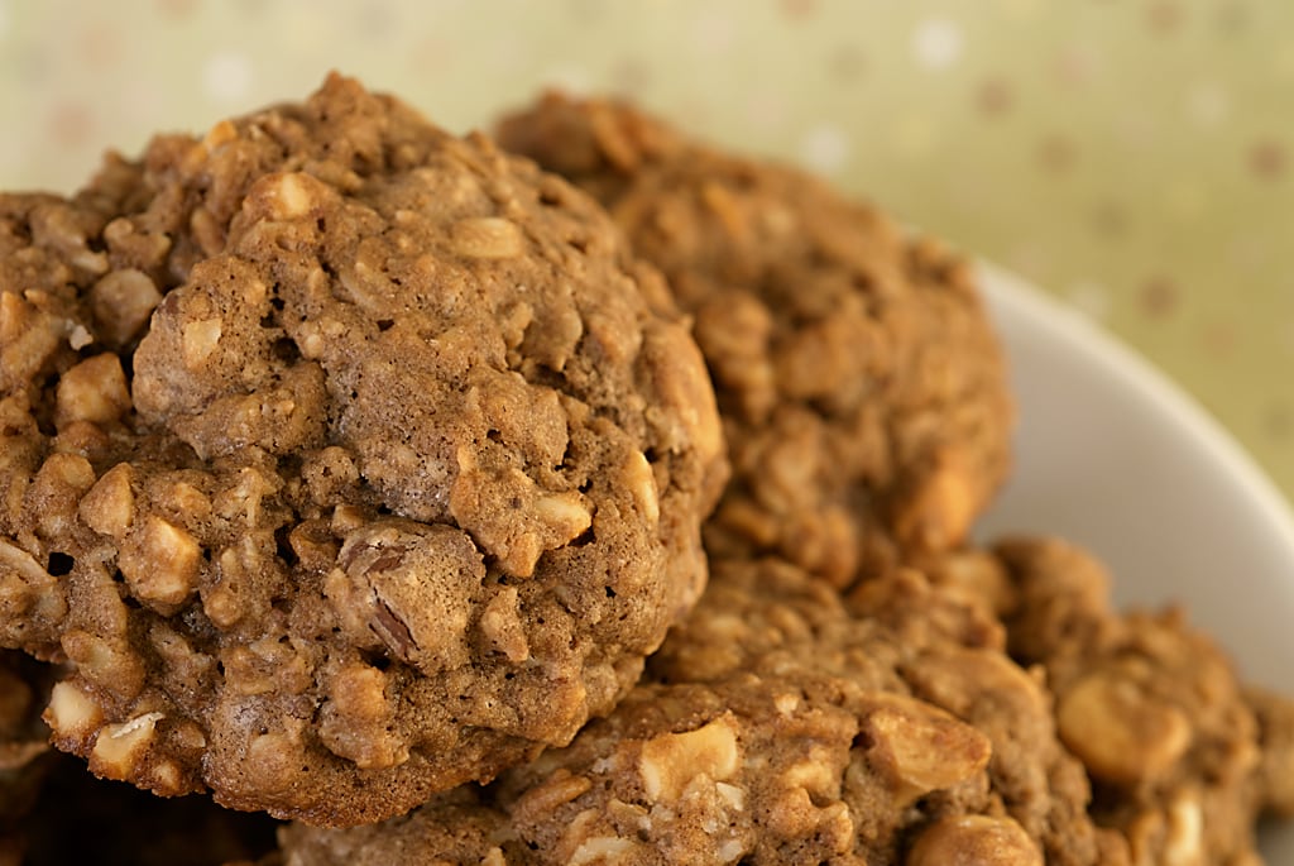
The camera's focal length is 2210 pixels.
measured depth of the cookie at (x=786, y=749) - 17.2 cm.
